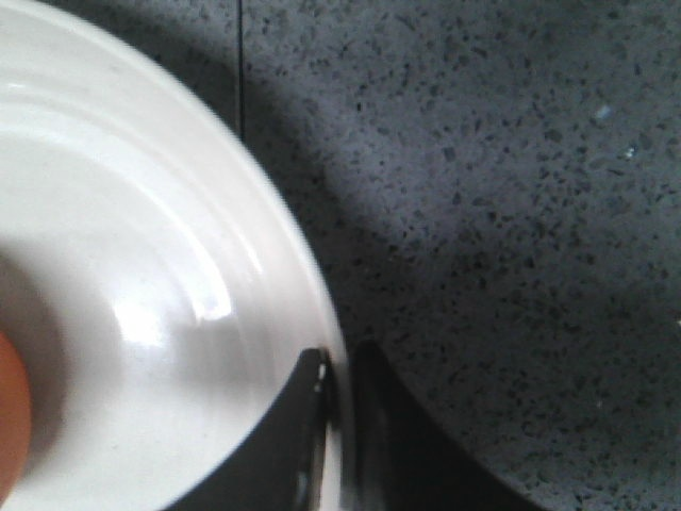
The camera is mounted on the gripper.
Operator: Using depth, how far is the spot at (20, 447) from the spot at (110, 374)? In millimeters, please. Just the number.
Robot: 28
Operator: If I drew a straight line from the spot at (94, 379) to the spot at (673, 459), how long would it be? In millimeters, please. Just the number.
Robot: 151
Operator: Estimate, in the real 3D scene, the distance from the spot at (490, 200) to the spot at (52, 145). In millimeters, please. Just the number.
Robot: 110
Operator: From the camera, how far is the spot at (94, 379)? In millimeters, please. Just the number.
Robot: 141
Operator: Would you say the spot at (490, 200) sits under 53 mm away from the camera? Return a boolean.
Robot: False
